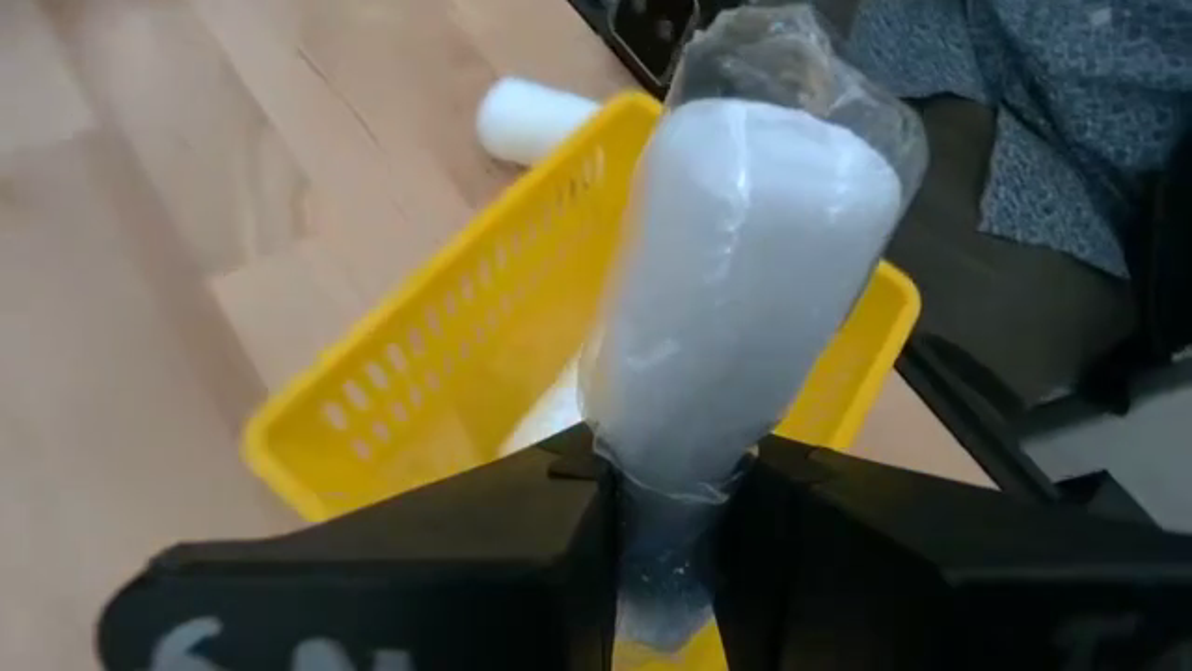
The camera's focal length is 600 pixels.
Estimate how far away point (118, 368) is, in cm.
18.1
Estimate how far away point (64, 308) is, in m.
0.18
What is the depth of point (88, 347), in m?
0.18
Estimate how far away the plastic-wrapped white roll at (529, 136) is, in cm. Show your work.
Actual size: about 3.0 cm
Endpoints: (522, 165), (544, 86)
Size in the image = sqrt((544 - 522)^2 + (165 - 86)^2) = 82 px
Depth = focal length * actual size / size in the image = 600 * 3.0 / 82 = 22.0 cm
